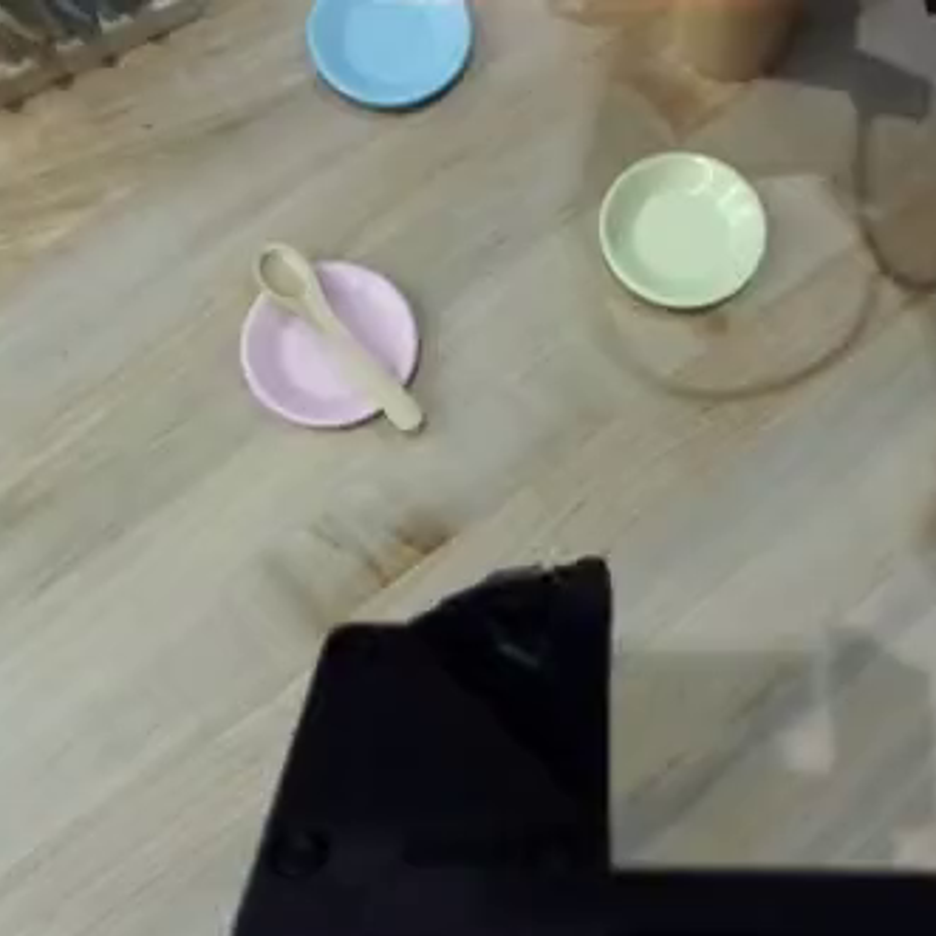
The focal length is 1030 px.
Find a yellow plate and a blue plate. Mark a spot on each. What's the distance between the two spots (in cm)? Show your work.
Yellow plate: at (682, 230), depth ≈ 49.5 cm
Blue plate: at (391, 46), depth ≈ 50.8 cm
Offset in the image plane ≈ 17.1 cm
Depth offset = 50.8 - 49.5 = 1.3 cm
Straight-line distance = √(offset in the image plane² + depth offset²) = √(17.1² + 1.3²) = 17.1 cm
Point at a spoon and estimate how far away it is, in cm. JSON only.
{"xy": [346, 335], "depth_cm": 47.2}
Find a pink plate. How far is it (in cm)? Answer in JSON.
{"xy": [298, 374], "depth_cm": 47.1}
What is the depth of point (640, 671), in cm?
45.4
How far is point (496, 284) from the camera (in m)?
0.489
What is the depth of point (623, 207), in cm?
49.2
